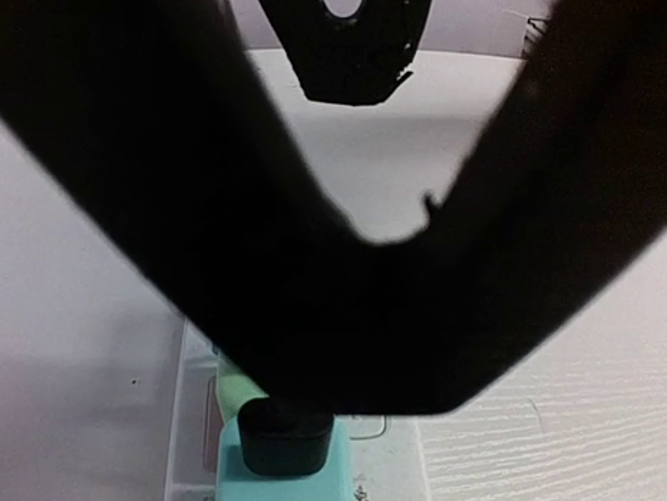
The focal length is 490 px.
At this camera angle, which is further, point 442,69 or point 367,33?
point 442,69

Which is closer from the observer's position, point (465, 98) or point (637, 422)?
point (637, 422)

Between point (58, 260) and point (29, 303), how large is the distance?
0.032m

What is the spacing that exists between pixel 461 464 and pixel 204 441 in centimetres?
9.3

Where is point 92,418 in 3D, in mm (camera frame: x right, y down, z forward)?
(-94, 66, 168)

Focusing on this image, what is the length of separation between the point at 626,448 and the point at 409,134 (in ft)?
0.774

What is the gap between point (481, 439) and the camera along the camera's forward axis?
168 mm

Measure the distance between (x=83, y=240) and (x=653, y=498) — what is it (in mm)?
299

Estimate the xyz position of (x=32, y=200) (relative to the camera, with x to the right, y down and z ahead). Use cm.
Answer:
(-19.3, -3.5, 27.2)

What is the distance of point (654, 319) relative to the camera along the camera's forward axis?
0.212m

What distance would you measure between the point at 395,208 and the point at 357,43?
0.185 metres

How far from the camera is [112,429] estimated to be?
0.542 ft

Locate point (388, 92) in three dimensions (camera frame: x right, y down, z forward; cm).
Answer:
(1.1, -3.0, 8.9)

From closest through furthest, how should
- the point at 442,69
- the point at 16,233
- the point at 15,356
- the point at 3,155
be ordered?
1. the point at 15,356
2. the point at 16,233
3. the point at 3,155
4. the point at 442,69

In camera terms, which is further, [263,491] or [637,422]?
[637,422]

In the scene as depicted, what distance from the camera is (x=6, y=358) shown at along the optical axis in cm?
18.5

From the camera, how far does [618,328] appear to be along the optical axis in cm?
20.8

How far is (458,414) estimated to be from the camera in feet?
0.579

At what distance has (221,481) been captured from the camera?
0.079m

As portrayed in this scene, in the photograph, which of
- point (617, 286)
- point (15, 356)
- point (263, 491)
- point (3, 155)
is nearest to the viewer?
point (263, 491)

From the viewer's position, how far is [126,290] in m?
0.218

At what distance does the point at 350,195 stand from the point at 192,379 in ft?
0.453

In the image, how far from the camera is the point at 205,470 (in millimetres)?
151
